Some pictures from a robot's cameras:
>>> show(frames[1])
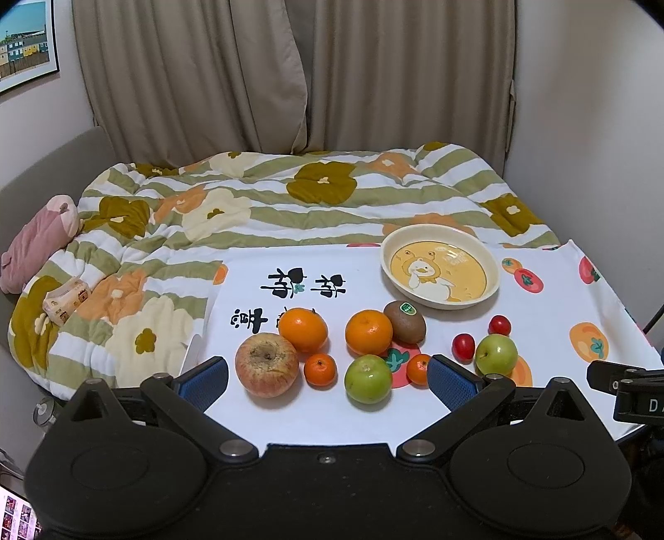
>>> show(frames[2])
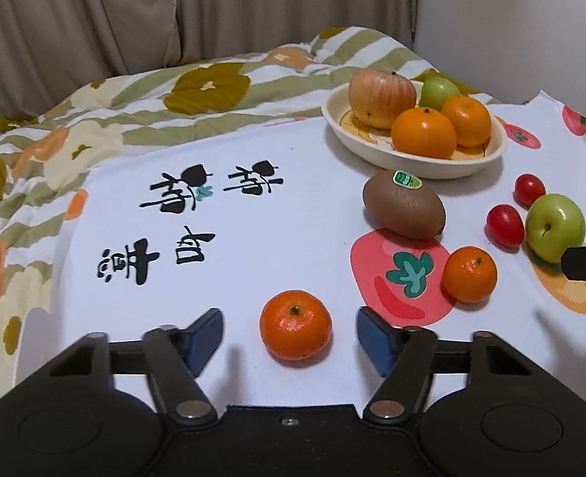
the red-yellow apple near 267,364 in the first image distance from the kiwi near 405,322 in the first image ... 7.0 in
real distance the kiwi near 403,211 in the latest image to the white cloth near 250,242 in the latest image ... 4.4 in
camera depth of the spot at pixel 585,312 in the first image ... 15.8 in
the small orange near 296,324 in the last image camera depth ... 6.4 in
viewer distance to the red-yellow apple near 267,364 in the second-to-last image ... 12.4 in
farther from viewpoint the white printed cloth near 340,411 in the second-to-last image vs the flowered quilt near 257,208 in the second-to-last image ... The flowered quilt
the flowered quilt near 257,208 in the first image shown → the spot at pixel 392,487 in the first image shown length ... 40.2 in
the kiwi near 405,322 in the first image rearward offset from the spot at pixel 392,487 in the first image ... 12.9 in
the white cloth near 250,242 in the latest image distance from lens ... 9.5 in
